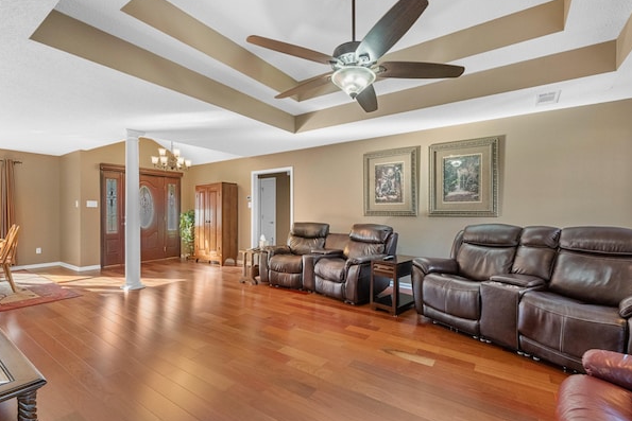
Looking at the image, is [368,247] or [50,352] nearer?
[50,352]

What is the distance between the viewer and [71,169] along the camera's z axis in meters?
6.49

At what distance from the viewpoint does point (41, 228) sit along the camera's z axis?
6596 mm

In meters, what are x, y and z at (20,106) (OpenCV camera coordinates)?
(-3.40, -1.20, 3.58)

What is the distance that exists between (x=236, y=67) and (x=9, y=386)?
2.99 metres

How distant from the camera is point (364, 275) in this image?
3.96 m

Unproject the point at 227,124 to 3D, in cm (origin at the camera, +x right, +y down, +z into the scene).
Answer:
(-123, -121, 427)

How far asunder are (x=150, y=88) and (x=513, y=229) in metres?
4.10

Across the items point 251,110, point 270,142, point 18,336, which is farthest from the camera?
point 270,142

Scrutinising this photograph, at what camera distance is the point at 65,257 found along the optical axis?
22.0 ft

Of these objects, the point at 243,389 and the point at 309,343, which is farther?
the point at 309,343

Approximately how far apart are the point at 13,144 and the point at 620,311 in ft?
28.5

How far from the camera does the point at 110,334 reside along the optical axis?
9.83ft

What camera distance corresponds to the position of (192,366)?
2371 mm

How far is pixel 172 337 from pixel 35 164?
6.18 meters

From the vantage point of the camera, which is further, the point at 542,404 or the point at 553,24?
the point at 553,24

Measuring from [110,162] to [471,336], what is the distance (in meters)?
7.46

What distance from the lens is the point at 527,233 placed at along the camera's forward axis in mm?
3145

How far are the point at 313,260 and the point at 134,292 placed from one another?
2702mm

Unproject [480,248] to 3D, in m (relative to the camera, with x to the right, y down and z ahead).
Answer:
(1.91, 0.44, 3.45)

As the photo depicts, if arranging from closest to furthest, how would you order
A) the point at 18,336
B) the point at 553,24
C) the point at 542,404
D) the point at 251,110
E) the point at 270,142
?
the point at 542,404 < the point at 553,24 < the point at 18,336 < the point at 251,110 < the point at 270,142

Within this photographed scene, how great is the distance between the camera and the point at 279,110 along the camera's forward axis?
446 centimetres

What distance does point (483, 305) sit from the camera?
2720 mm
